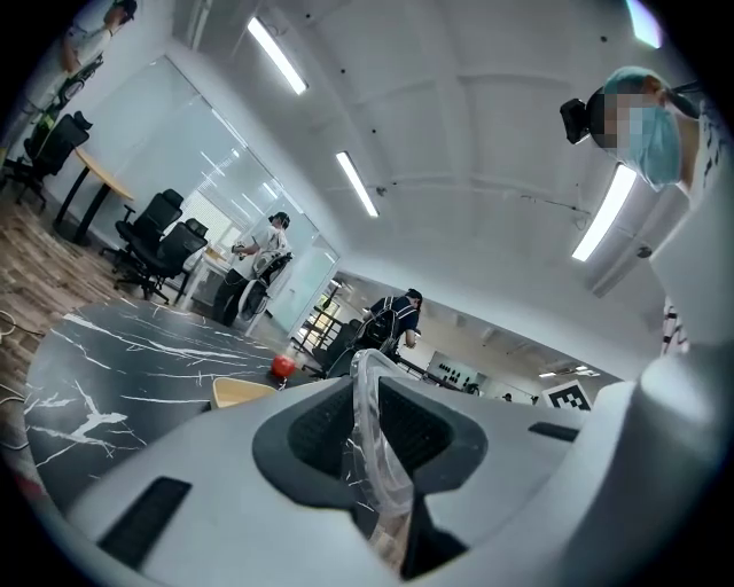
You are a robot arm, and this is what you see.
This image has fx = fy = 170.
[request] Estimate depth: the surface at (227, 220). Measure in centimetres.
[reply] 224.5 centimetres
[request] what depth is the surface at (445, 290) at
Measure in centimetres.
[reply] 321.4 centimetres
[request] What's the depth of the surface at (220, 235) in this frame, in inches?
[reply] 88.2 inches
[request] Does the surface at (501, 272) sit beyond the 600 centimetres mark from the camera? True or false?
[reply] false
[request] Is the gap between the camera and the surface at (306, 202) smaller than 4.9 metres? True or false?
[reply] true
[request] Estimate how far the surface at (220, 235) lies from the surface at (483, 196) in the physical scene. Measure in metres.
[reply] 4.396 metres
